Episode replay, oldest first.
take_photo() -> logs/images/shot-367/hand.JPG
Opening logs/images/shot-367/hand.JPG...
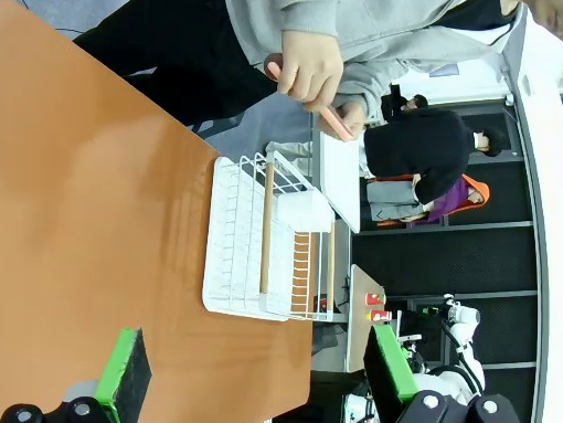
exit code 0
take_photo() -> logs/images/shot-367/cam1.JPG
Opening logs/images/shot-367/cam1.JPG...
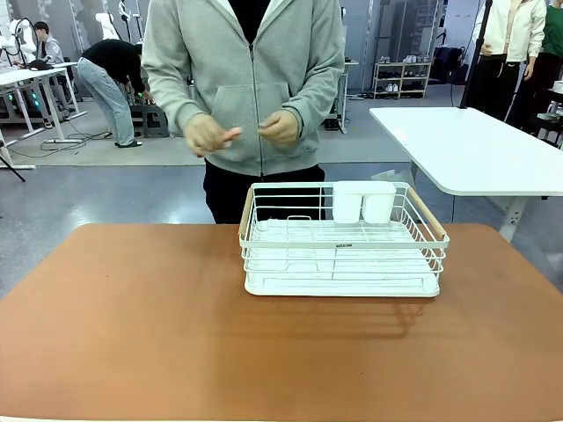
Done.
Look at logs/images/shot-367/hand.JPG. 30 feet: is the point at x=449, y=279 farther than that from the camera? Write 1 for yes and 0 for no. 0
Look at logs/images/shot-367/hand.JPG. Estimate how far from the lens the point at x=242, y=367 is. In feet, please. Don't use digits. three feet
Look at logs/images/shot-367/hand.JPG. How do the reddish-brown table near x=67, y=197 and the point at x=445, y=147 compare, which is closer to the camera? the reddish-brown table near x=67, y=197
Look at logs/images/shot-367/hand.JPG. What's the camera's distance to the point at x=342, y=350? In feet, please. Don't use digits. nine feet
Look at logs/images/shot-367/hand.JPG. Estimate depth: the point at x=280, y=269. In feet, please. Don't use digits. three feet
